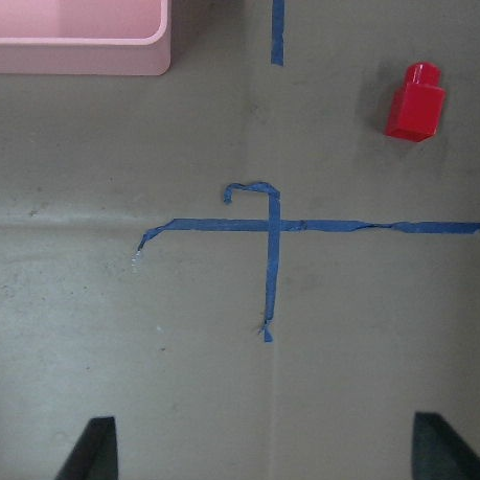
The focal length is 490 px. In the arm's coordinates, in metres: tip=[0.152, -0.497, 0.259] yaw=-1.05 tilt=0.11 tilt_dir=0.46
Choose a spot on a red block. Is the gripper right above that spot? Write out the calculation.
Red block: at (419, 98)
Going straight down, the gripper lands at: (239, 315)
Gap right in the picture ≈ 0.144 m
Gap up in the picture ≈ 0.175 m
Picture right, in the arm's axes = (cos(yaw), sin(yaw)) = (cos(-1.05), sin(-1.05)) = (0.498, -0.867)
Picture up, in the arm's axes = (-sin(yaw), cos(yaw)) = (0.867, 0.498)
Move = gap right × picture right + gap up × picture up = 0.144 × (0.498, -0.867) + 0.175 × (0.867, 0.498) = (0.223, -0.038) m
Goal = tip + move = (0.152, -0.497) + (0.223, -0.038) = (0.375, -0.535) m
Distance to move = √(0.223² + (-0.038)²) = 0.226 m
Lined up (within 0.02 m)? 0.226 ≥ 0.02, so no
